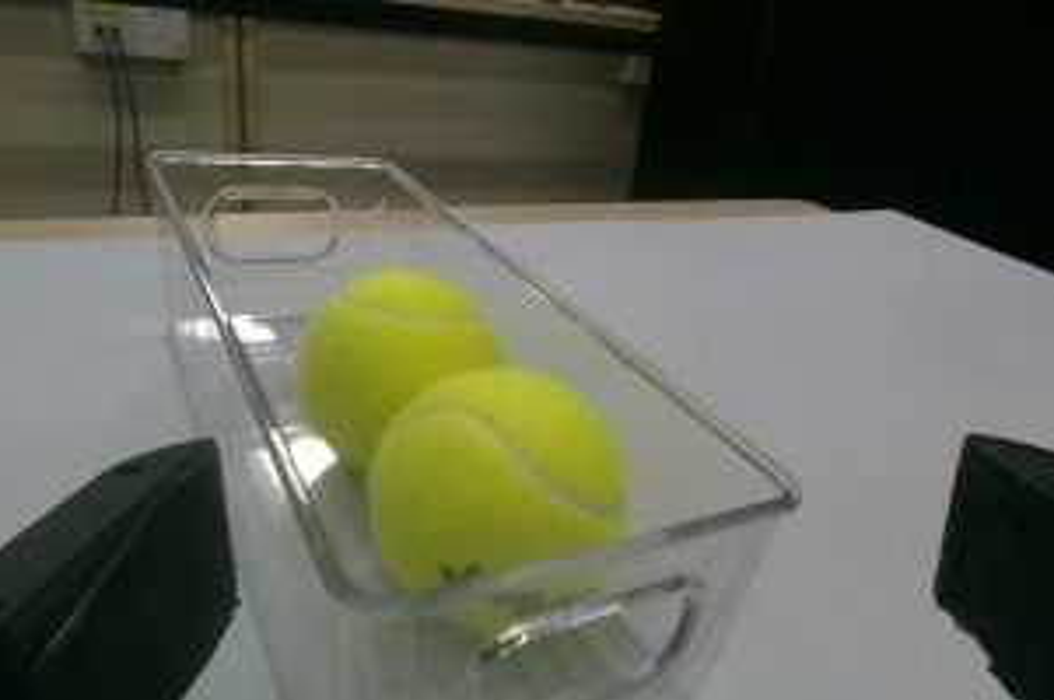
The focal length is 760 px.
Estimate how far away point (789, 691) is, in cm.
20.8
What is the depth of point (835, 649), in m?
0.224
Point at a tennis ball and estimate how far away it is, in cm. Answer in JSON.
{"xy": [397, 330], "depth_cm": 21.8}
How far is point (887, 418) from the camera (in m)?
0.353
